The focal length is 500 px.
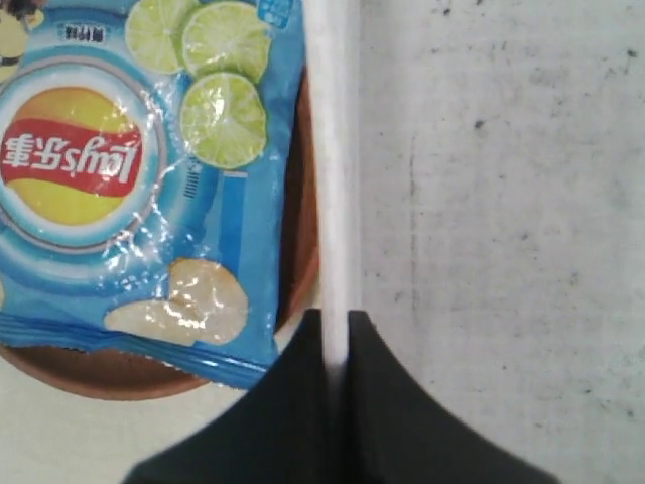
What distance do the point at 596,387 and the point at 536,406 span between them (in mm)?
20

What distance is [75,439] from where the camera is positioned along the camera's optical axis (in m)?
0.191

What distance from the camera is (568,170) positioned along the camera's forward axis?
0.163 meters

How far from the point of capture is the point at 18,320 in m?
0.150

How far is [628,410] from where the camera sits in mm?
168

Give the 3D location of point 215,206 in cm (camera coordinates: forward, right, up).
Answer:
(13.9, -3.0, 0.4)

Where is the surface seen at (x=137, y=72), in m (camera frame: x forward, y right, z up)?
(0.135, -0.050, 0.041)

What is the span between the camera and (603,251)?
16.4 cm

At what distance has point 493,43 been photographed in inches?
6.36

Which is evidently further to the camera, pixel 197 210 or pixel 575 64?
pixel 575 64

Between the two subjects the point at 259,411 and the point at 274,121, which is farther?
the point at 274,121

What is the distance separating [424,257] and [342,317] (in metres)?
0.065

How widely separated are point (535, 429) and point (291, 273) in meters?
0.099

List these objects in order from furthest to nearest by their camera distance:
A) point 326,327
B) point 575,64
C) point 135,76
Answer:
point 575,64
point 135,76
point 326,327

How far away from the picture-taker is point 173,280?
0.141m

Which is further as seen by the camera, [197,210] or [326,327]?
[197,210]

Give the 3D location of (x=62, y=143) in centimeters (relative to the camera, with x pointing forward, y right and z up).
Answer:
(13.8, -7.1, 2.1)

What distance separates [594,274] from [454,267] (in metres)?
0.045

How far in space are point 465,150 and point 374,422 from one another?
0.379 feet

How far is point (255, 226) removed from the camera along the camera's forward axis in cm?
14.2

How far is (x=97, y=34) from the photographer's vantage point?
5.38 inches

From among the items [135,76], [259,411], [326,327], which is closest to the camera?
[259,411]

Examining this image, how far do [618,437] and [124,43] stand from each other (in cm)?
19.8
